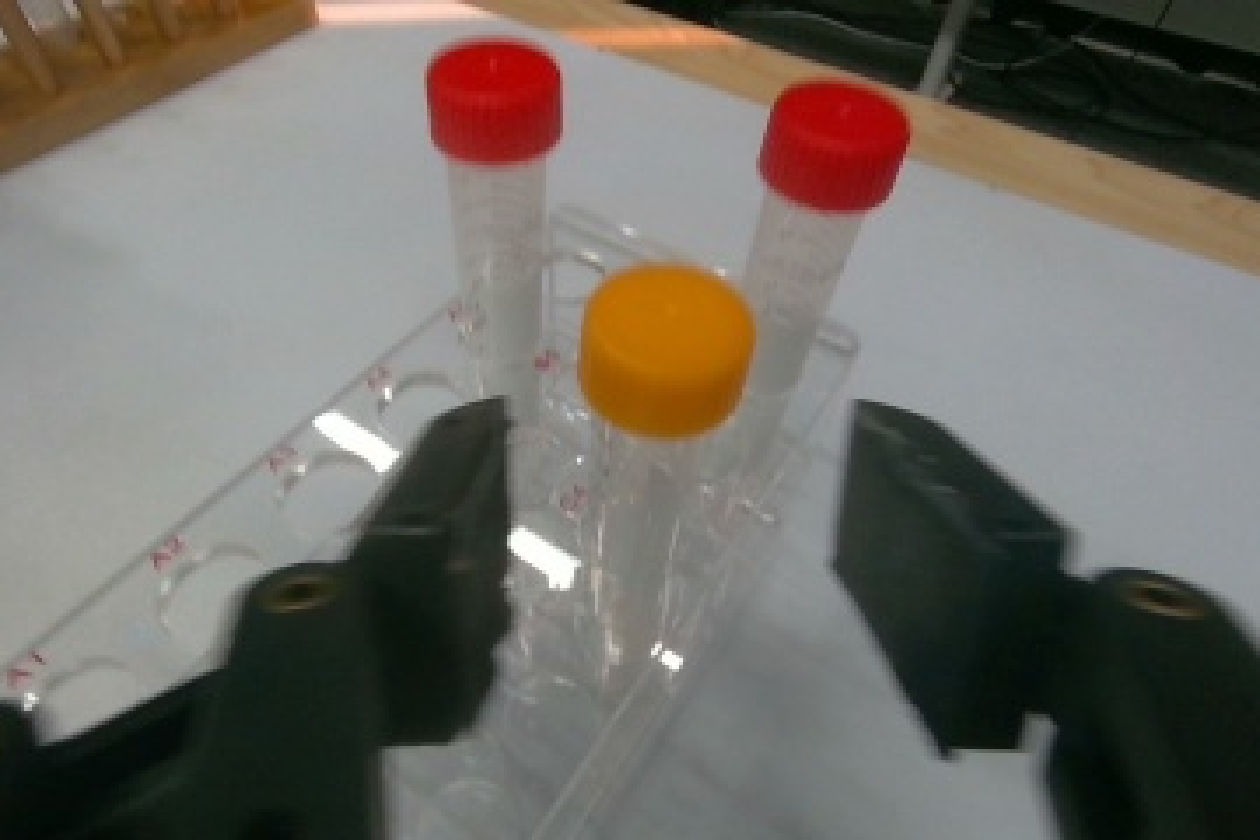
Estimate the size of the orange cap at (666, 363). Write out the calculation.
True size: about 2.1 cm
Endpoints: (666, 267), (666, 435)
Apparent size = 435 - 267 = 168 px
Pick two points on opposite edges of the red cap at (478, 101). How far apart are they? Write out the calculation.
True size: about 1.9 cm
Endpoints: (428, 101), (558, 101)
Apparent size = 558 - 428 = 130 px
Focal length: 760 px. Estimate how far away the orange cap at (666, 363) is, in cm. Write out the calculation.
Distance = focal length * true size / apparent size = 760 * 2.1 / 168 = 9.5 cm
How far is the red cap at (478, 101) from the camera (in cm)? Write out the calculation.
Distance = focal length * true size / apparent size = 760 * 1.9 / 130 = 11.1 cm
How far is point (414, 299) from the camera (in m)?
0.265
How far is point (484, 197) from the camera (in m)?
0.123
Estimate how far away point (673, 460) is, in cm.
9.8
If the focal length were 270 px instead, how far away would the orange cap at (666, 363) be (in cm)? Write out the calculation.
Distance = focal length * true size / apparent size = 270 * 2.1 / 168 = 3.4 cm
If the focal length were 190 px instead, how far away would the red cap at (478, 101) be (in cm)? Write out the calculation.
Distance = focal length * true size / apparent size = 190 * 1.9 / 130 = 2.8 cm
